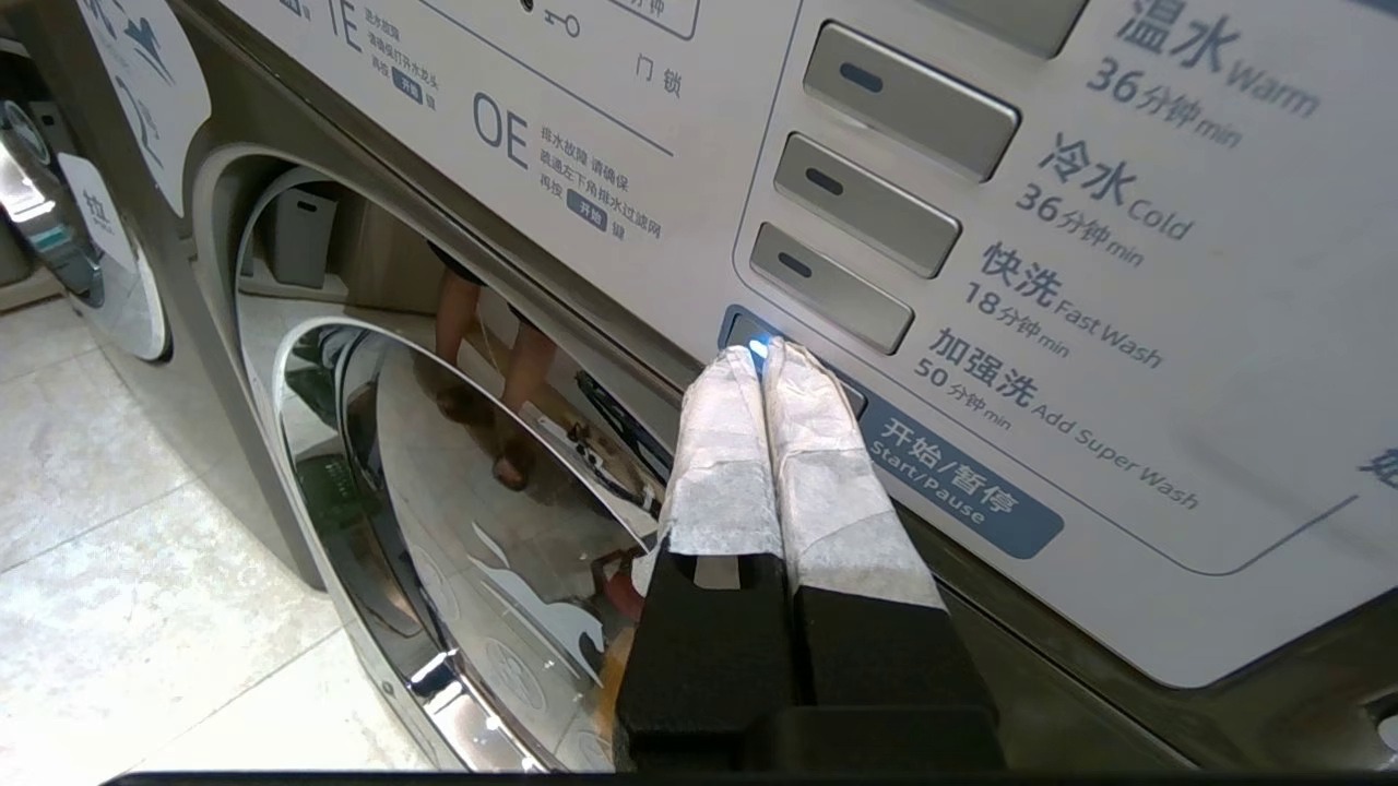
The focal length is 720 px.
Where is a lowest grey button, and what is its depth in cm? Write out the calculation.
Pixel: (827, 287)
Endpoints: (754, 244), (903, 334)
Apparent span = √((903 − 754)² + (334 − 244)²) = 174 px
True span ≈ 3.0 cm
Distance from the camera = focal length × true span ÷ apparent span = 720 × 3.0 ÷ 174 = 12.4 cm
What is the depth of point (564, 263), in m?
0.154
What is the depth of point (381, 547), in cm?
59.2
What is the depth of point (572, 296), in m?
0.158
